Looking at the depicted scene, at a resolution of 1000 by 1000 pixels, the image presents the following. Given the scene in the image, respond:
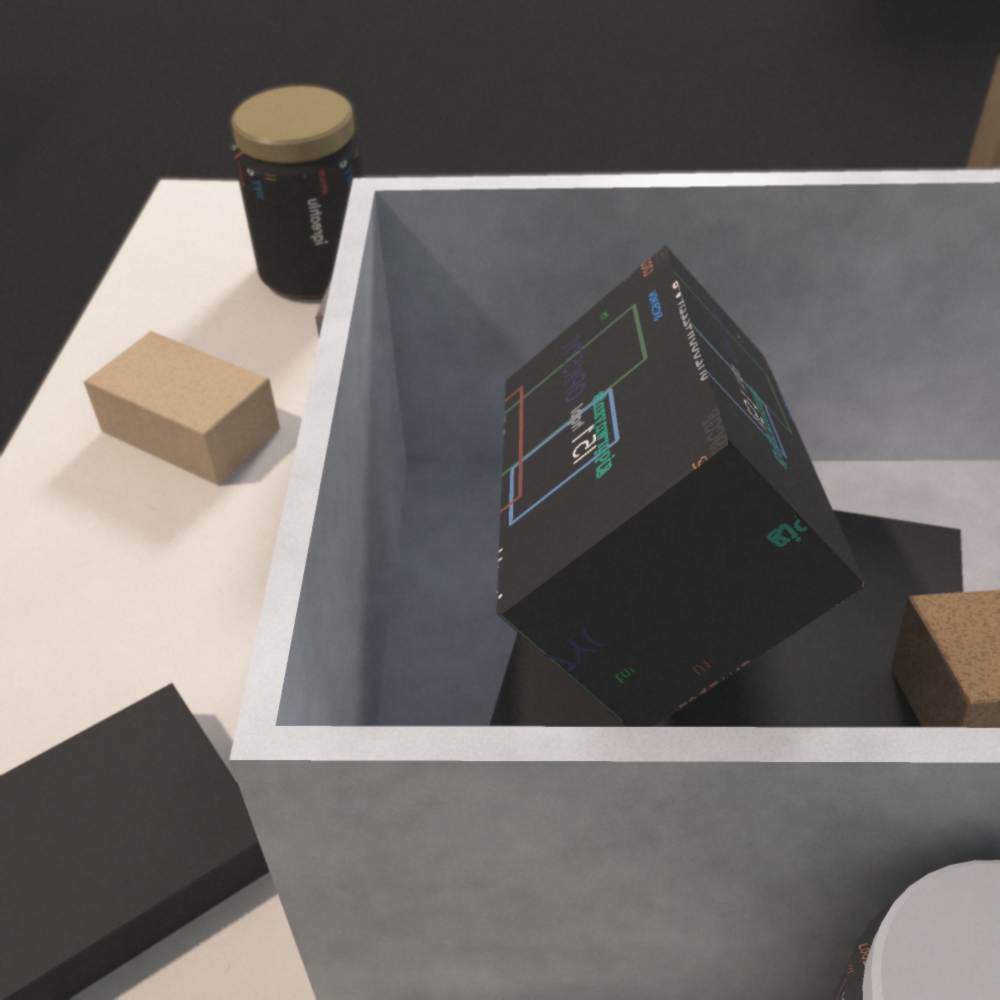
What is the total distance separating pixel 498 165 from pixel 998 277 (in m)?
1.924

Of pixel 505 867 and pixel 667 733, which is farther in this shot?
pixel 505 867

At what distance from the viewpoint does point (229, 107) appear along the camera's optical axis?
256.2cm

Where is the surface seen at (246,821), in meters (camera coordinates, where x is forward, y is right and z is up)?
(0.451, -0.100, -0.127)

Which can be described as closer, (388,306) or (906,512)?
(388,306)

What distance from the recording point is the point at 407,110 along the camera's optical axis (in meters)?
2.530

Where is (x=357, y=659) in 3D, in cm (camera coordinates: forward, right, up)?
(45.3, -5.6, -6.3)

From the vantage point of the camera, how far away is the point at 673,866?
341mm

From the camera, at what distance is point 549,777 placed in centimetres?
30.7

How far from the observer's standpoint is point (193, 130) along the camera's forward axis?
2.491 m

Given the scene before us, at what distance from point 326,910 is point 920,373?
390 mm

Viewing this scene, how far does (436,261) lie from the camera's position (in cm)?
53.2

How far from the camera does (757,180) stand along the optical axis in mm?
504

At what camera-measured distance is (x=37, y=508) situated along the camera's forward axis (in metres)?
0.613

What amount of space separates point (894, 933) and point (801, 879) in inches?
1.88

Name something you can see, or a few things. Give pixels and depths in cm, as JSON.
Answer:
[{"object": "box", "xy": [659, 501], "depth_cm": 32.0}]

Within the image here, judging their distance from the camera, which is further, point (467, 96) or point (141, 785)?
point (467, 96)

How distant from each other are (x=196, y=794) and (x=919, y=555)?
0.311 meters
